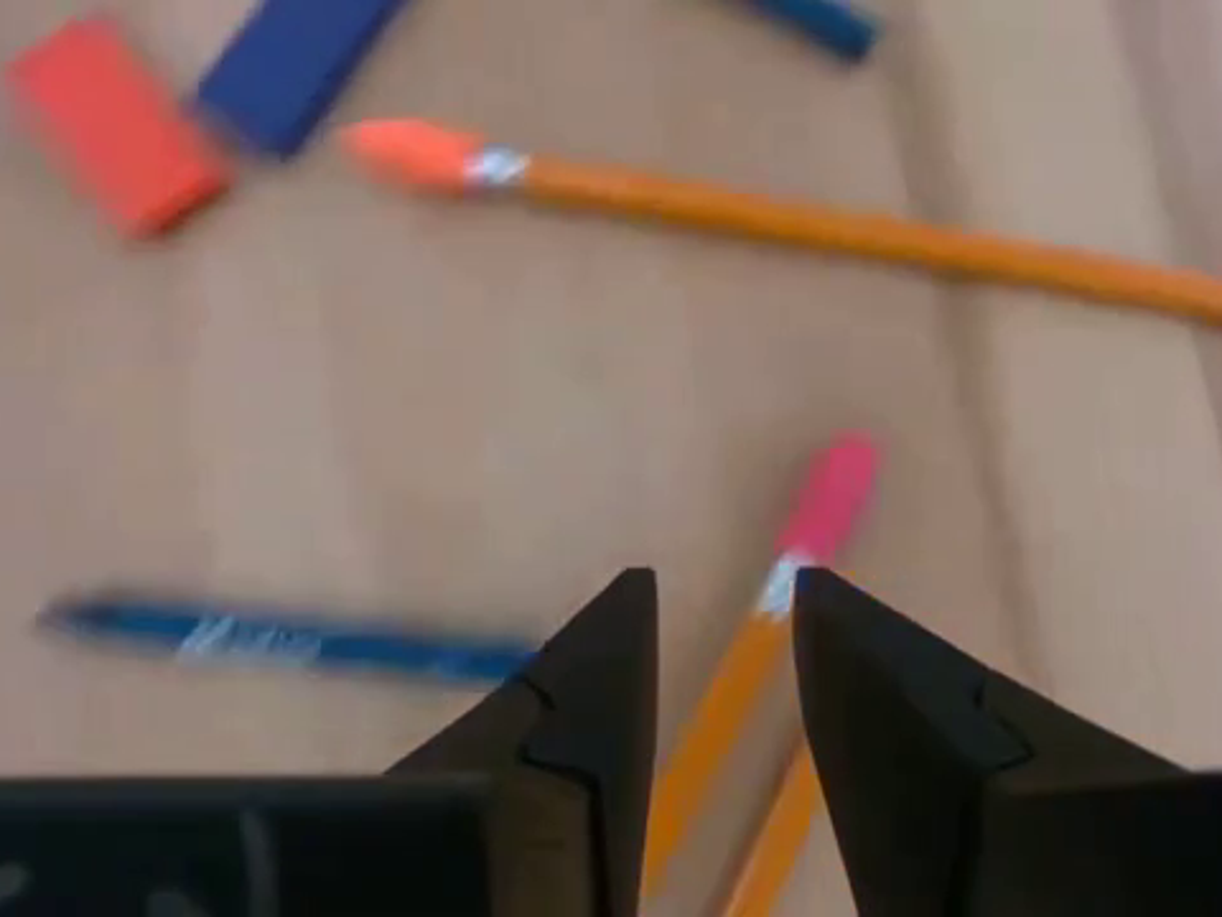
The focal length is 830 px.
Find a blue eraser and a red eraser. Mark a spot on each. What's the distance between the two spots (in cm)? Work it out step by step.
Blue eraser: at (281, 72), depth ≈ 15.7 cm
Red eraser: at (133, 151), depth ≈ 15.4 cm
Gap across the image ≈ 3.1 cm
Depth gap = 15.7 - 15.4 = 0.3 cm
Total distance = √(gap across the image² + depth gap²) = √(3.1² + 0.3²) = 3.1 cm
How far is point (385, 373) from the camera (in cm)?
15.4
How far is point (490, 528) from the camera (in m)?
0.150
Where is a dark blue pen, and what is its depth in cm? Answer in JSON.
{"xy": [192, 627], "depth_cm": 14.5}
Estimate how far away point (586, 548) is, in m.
0.150
